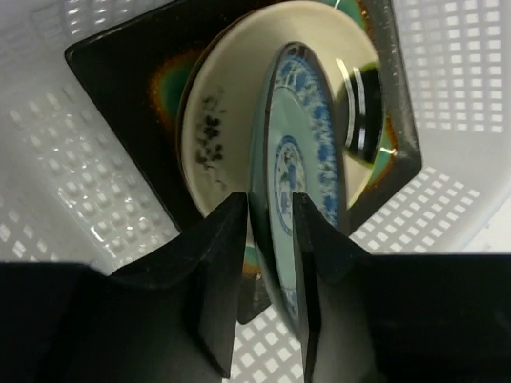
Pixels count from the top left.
**Question:** To the gripper's fingertips, which is closer: the cream plate located at (223, 116) or the plastic bin located at (452, 21)?
**Answer:** cream plate

**Question:** Please identify whether the blue patterned plate located at (304, 145) or the teal square plate located at (118, 69) is closer to the gripper's fingertips.
**Answer:** blue patterned plate

